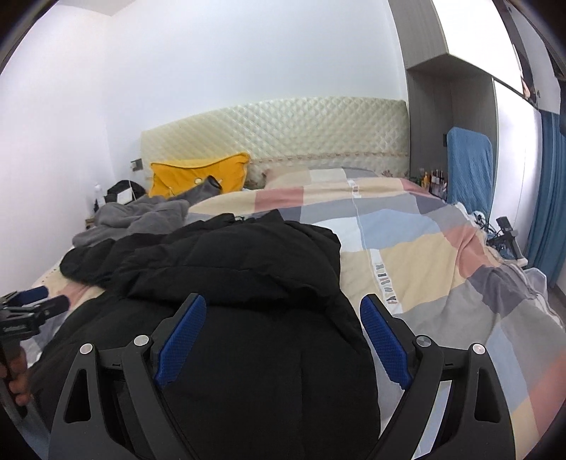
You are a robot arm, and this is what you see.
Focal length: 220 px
How far is pixel (352, 118) from me, looking through this camera? -> 104.1 centimetres
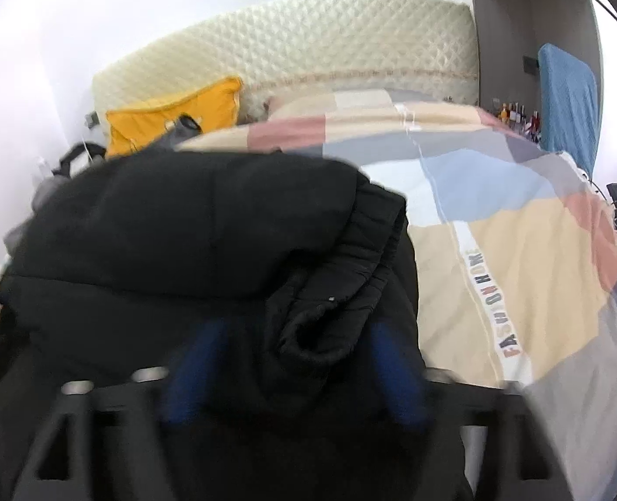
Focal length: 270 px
How far is pixel (409, 212) from me, looking through this camera? -> 33.7 centimetres
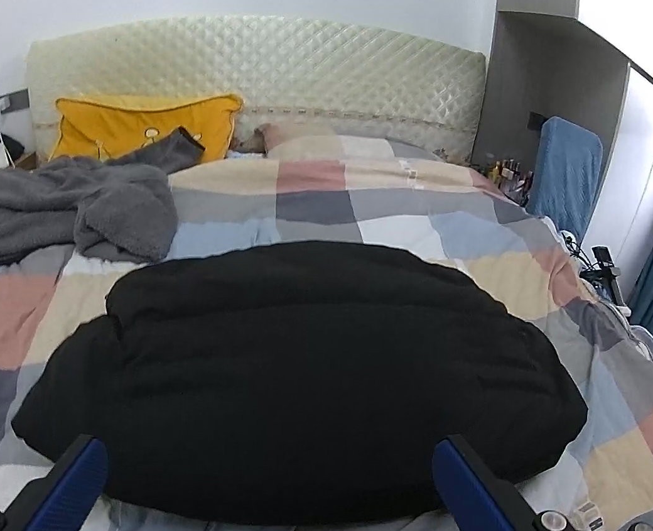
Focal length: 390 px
How far is pixel (216, 485) from me, looking through this camera? -> 22.9 centimetres
